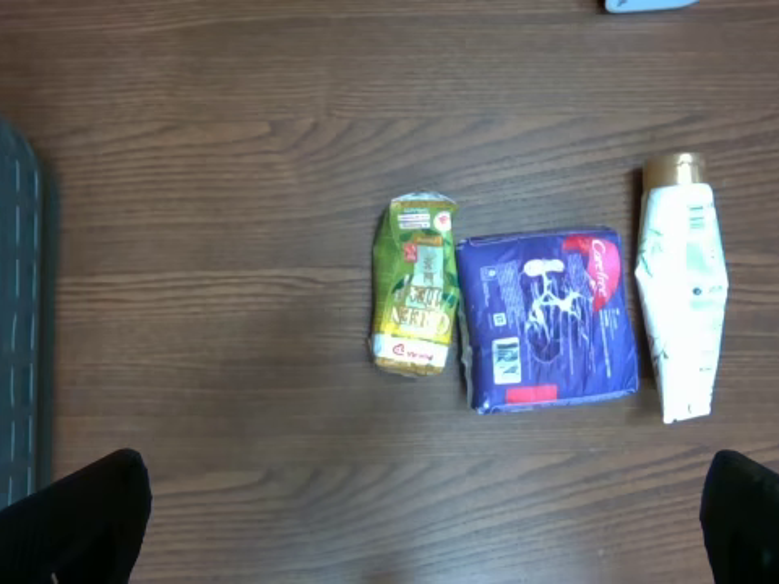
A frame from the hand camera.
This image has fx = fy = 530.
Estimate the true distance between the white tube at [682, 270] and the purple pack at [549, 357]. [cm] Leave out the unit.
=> 13.6
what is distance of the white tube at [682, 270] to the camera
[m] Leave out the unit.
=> 0.412
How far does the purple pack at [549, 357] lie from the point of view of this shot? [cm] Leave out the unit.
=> 37.6
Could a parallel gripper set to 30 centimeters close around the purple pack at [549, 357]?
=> yes
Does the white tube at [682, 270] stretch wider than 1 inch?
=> yes
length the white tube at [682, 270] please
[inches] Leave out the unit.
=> 8.1
